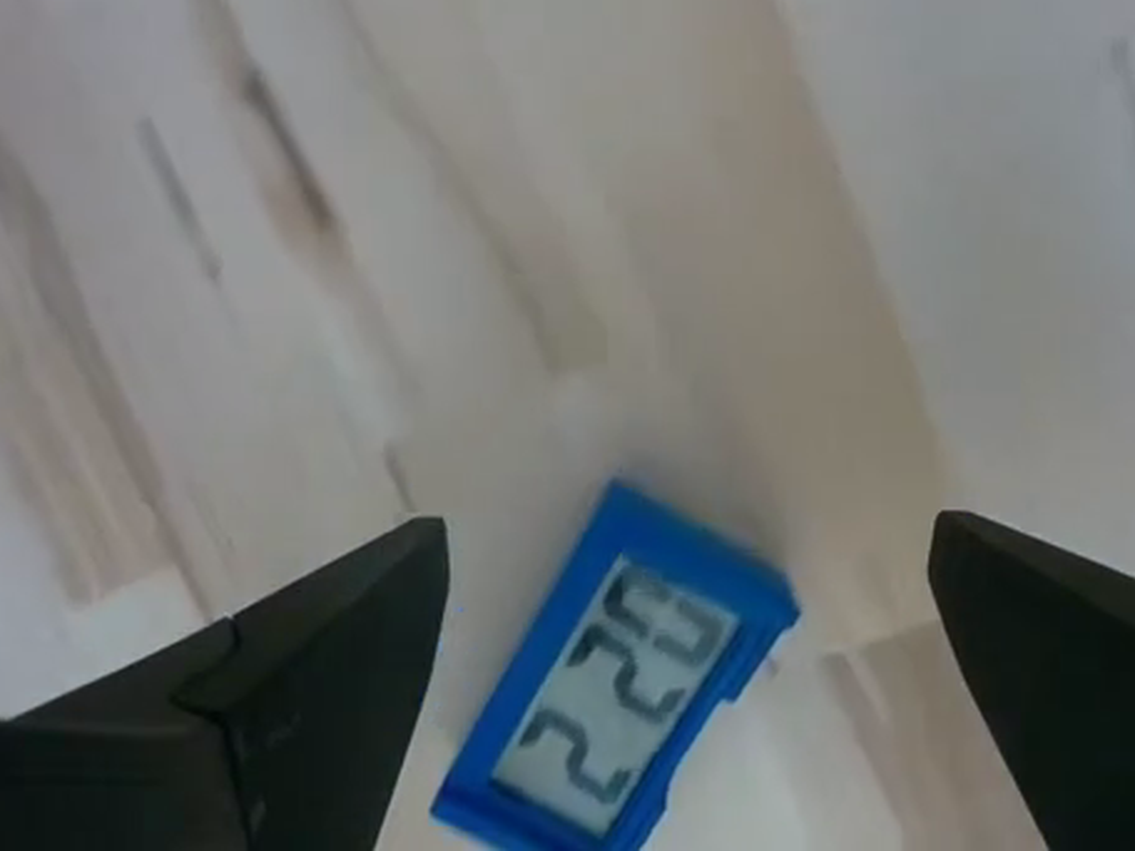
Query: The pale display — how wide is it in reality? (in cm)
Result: 2.2 centimeters
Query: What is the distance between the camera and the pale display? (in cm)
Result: 13.2 centimeters
